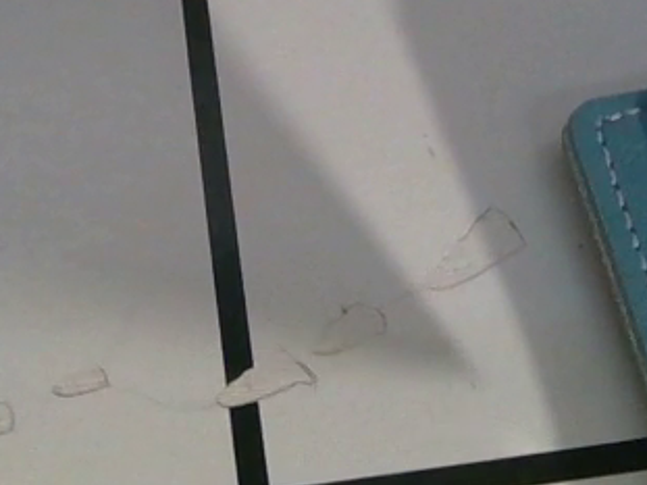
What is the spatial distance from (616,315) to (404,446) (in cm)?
3.5

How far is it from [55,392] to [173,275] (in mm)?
22

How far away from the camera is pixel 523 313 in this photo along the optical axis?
0.12 meters

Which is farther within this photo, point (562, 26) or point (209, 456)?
point (562, 26)

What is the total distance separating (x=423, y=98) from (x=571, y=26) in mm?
26

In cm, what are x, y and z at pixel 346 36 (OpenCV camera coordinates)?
(0.3, -3.1, 12.3)

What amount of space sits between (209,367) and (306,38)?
50mm

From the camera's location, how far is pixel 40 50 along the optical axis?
117 mm

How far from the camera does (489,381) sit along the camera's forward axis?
0.370 feet

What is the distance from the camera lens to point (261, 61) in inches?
4.74

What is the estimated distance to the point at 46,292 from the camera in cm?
10.9

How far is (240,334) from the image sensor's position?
11.0 centimetres

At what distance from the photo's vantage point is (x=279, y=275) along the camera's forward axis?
0.11m

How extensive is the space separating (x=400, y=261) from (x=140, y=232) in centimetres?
3.6

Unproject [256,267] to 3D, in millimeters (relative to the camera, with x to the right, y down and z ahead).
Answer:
(-9, 3, 113)

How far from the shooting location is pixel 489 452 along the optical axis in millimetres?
110

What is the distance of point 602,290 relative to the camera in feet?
0.39

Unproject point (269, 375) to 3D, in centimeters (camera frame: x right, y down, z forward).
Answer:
(-0.7, 1.8, 11.0)
